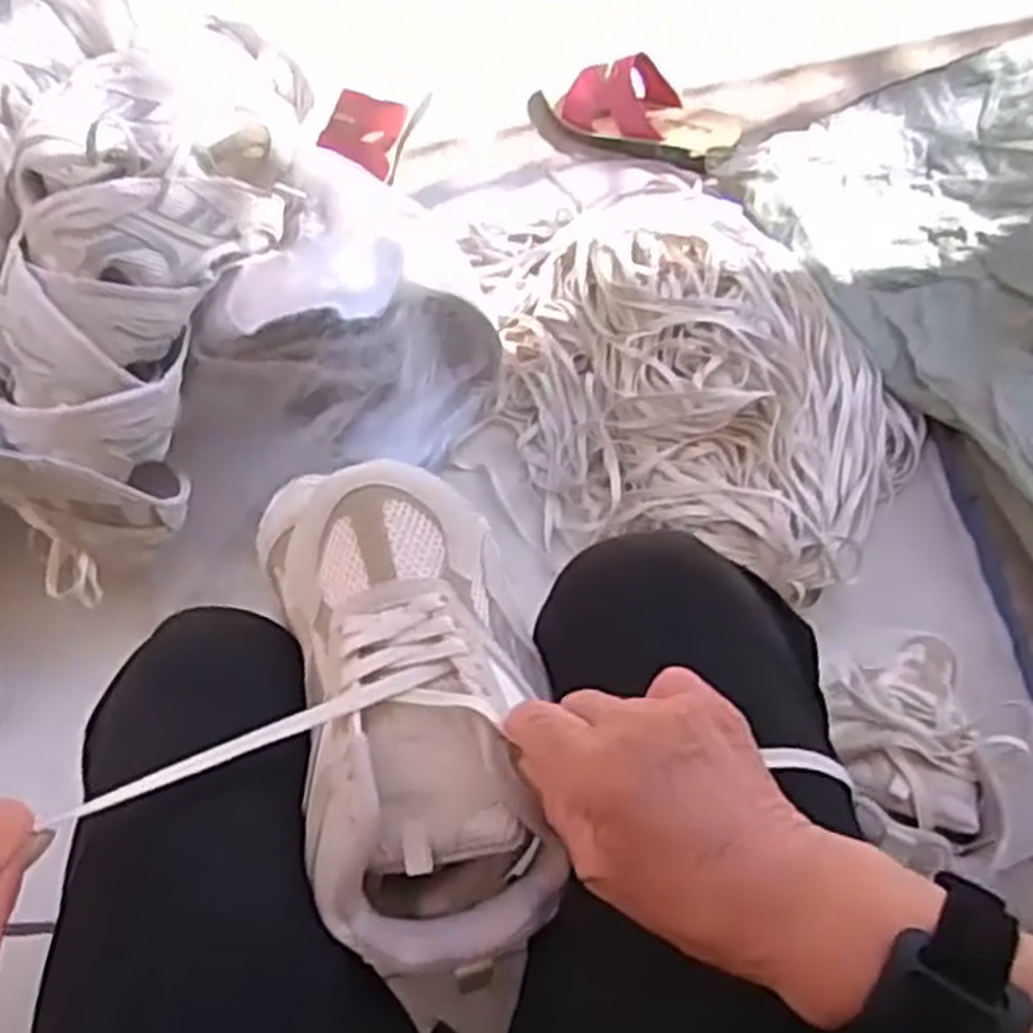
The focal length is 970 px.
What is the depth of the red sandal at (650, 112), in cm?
108.6
